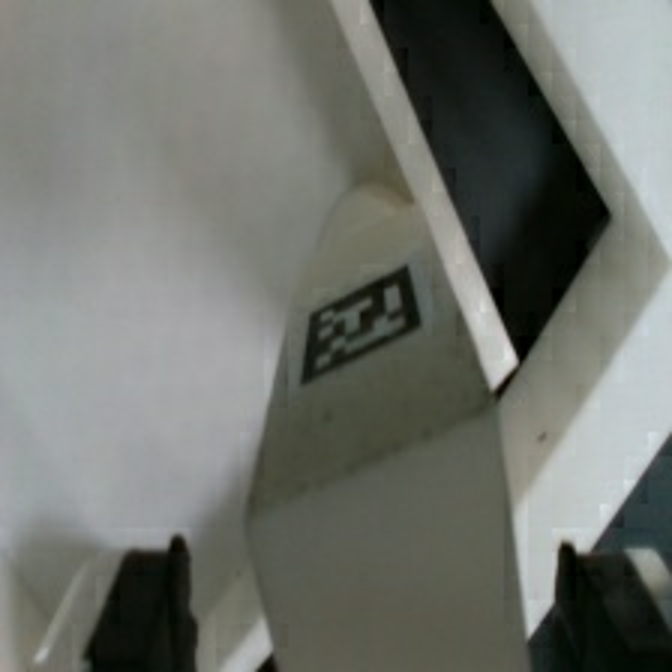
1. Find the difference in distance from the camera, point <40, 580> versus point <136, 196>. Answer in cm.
2.8 cm.
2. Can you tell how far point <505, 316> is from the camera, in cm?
Approximately 14.3 cm.
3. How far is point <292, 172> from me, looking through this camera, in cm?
It's 13.7 cm away.
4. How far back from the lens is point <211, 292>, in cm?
Roughly 14.5 cm.
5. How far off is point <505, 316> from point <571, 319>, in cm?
They're about 1.8 cm apart.
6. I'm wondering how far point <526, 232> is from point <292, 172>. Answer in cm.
My estimate is 6.9 cm.
